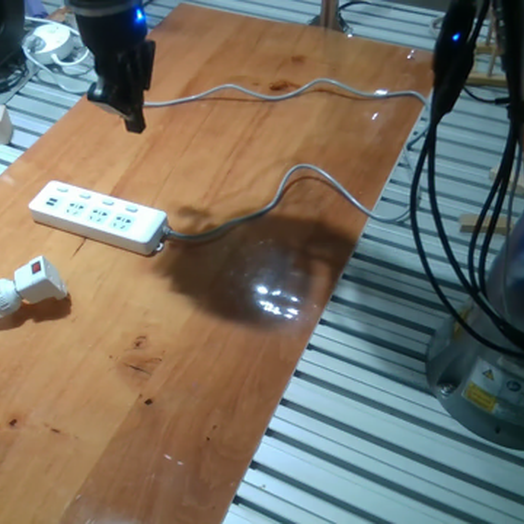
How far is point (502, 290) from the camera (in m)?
0.686
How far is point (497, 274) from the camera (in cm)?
69.5
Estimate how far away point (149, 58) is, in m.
0.815
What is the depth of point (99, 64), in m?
0.746
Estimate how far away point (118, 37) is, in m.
0.718
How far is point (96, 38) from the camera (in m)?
0.719
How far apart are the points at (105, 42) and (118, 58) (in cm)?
3.5
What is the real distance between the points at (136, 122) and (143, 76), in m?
0.058
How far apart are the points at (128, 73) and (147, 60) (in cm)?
6.1
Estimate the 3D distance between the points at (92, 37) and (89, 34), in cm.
0.4
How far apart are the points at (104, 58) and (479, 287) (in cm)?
47.6
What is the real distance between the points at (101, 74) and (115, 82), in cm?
2.0
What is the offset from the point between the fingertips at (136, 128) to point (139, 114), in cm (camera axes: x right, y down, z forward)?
0.5, -1.6, -1.4
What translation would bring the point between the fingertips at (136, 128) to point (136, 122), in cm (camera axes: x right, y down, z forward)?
0.3, -0.3, -2.3
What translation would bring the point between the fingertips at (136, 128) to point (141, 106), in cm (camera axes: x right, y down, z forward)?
1.0, -2.3, -2.2
